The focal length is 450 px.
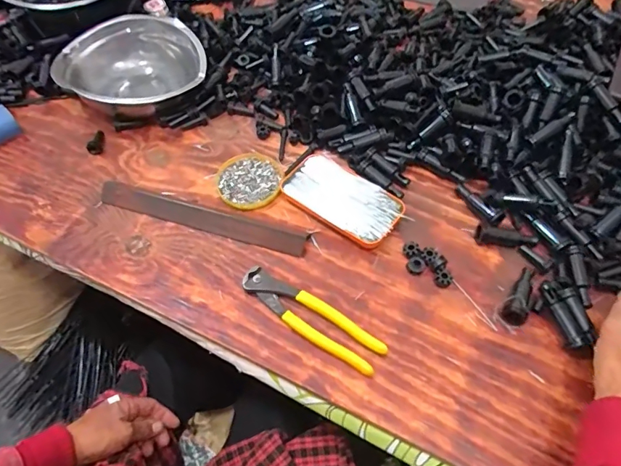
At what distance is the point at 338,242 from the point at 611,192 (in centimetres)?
33.0

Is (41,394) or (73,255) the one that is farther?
(41,394)

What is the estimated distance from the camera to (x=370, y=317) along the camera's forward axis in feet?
1.548

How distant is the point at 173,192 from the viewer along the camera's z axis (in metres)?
0.576

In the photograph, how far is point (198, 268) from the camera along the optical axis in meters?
0.513

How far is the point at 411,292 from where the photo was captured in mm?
488

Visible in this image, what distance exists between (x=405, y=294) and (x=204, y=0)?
671mm

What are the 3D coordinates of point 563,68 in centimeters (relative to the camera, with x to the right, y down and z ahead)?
(36.2, -23.5, 63.8)

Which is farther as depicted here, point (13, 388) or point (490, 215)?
point (13, 388)

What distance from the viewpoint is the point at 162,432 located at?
1.944ft

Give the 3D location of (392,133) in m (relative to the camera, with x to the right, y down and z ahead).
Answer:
(0.110, -0.133, 0.600)

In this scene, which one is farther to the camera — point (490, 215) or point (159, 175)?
point (159, 175)

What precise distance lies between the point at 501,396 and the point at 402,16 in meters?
0.626

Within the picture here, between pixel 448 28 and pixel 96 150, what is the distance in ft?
1.934

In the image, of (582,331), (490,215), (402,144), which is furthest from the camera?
(402,144)

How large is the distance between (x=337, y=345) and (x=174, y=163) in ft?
1.081

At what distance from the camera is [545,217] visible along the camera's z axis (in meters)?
0.520

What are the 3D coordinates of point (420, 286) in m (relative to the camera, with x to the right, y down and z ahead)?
(0.121, 0.059, 0.491)

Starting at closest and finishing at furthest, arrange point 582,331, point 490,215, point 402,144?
1. point 582,331
2. point 490,215
3. point 402,144

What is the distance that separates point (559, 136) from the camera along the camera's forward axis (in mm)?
566

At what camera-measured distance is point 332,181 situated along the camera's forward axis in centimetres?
55.6

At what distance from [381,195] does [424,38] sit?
0.349 m

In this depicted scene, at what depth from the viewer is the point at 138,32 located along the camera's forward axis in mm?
688
